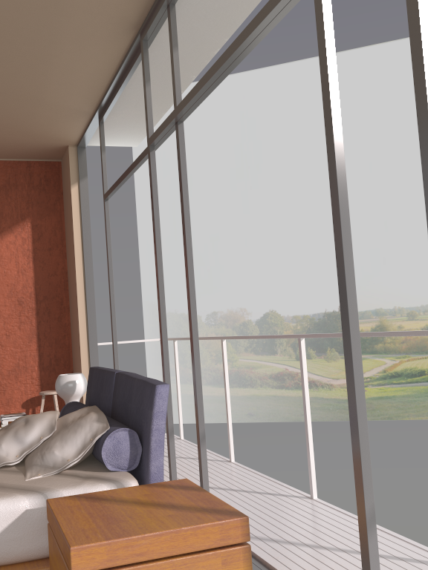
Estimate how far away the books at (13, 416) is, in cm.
666.0
